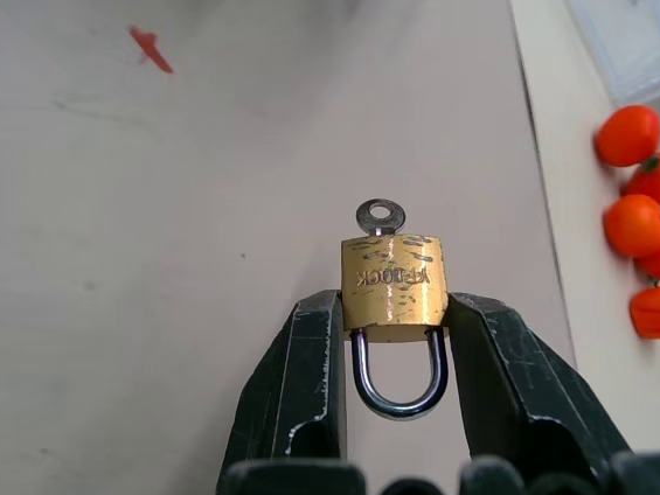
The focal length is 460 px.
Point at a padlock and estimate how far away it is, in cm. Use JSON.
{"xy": [395, 294], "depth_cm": 10.1}
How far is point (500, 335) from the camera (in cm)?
7.7
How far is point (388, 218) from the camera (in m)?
0.115
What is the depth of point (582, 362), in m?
0.270
